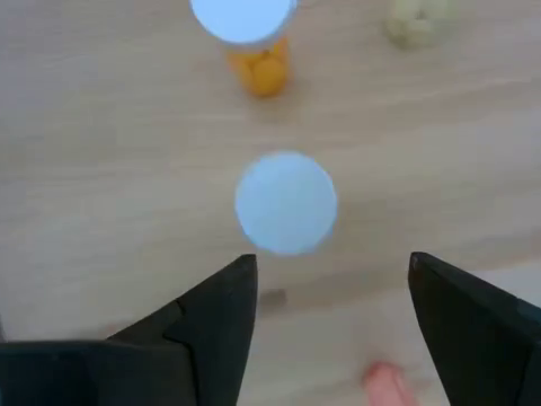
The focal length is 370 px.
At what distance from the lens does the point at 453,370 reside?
0.078 m

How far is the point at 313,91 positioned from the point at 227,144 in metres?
0.043

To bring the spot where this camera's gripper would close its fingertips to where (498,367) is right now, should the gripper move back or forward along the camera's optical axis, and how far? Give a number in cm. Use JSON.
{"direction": "back", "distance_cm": 4.6}

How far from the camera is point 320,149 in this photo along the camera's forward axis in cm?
15.2

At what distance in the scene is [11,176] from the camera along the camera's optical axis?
162 millimetres

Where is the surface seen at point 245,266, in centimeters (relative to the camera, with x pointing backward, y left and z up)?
(-9.5, 0.6, -1.6)

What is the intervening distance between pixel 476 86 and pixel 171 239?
5.66 inches

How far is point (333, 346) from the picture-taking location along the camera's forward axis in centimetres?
19.8

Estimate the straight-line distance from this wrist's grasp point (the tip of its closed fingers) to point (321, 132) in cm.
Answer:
6.6

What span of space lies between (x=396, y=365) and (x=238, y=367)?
14.4 centimetres

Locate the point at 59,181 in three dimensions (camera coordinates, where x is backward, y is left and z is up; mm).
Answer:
(-161, 89, 9)

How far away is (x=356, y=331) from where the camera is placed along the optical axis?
0.197 meters

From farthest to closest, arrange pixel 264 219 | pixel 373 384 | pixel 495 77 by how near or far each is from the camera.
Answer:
1. pixel 373 384
2. pixel 495 77
3. pixel 264 219

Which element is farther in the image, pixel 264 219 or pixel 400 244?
pixel 400 244

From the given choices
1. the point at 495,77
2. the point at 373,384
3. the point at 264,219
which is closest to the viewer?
the point at 264,219

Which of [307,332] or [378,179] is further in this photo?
[307,332]

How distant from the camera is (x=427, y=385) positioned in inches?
7.65

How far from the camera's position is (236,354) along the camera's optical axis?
0.083 metres

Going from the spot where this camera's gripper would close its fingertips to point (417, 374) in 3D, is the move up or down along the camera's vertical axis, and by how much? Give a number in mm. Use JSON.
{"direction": "down", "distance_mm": 75}

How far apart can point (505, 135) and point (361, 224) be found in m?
0.072

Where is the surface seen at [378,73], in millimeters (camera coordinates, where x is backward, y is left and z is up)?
(-150, -45, 54)

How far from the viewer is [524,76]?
0.145 m

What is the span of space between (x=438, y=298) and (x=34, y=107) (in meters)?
0.171

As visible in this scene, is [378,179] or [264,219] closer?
[264,219]

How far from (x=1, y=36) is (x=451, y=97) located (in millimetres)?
190

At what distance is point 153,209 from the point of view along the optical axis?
158 mm

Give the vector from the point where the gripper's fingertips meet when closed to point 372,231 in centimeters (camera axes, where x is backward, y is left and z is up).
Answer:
(-4.3, -2.4, 0.8)
